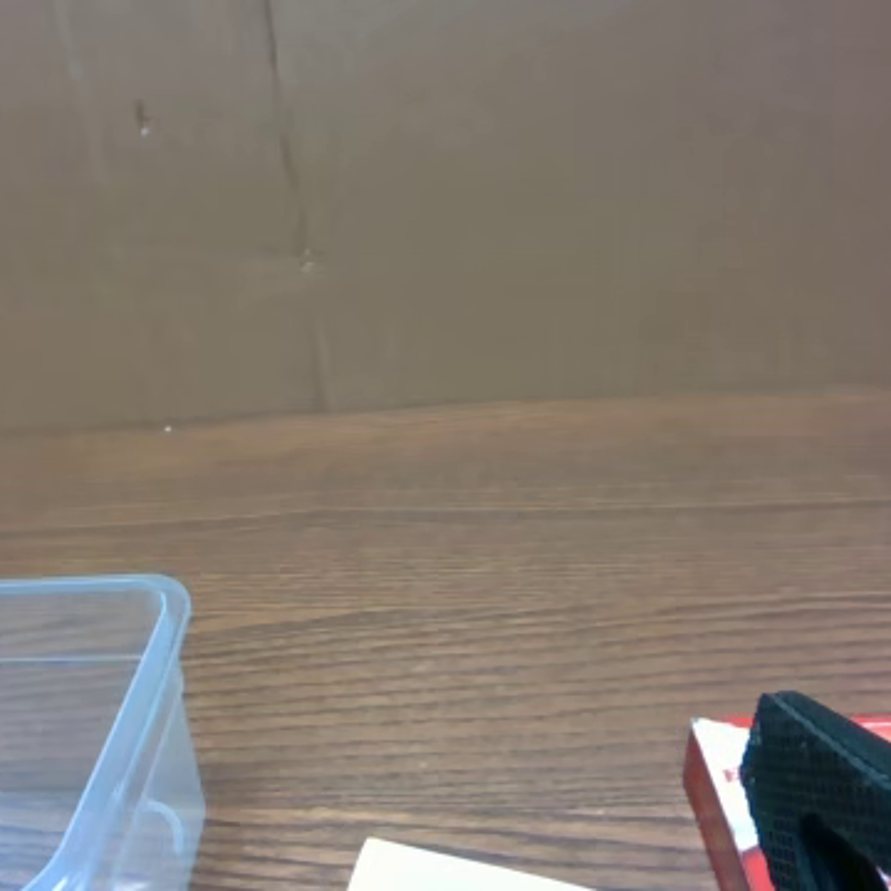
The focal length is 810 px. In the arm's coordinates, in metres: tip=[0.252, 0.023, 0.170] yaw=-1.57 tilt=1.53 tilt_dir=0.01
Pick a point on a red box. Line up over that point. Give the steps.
Red box: at (723, 813)
Going straight down, the gripper lands: below the image
Error right in the image ≈ 0.102 m
Error up in the image ≈ 0.107 m
Image right, in the arm's axes = (cos(yaw), sin(yaw)) = (cos(-1.57), sin(-1.57)) = (0.001, -1.000)
Image up, in the arm's axes = (-sin(yaw), cos(yaw)) = (1.000, 0.001)
Move = error right × image right + error up × image up = 0.102 × (0.001, -1.000) + 0.107 × (1.000, 0.001) = (0.107, -0.102) m
New position = tip + move = (0.252, 0.023) + (0.107, -0.102) = (0.359, -0.079) m
Distance to move = √(0.107² + (-0.102)²) = 0.148 m
Already lined up (within 0.02 m)? 0.148 ≥ 0.02, so no
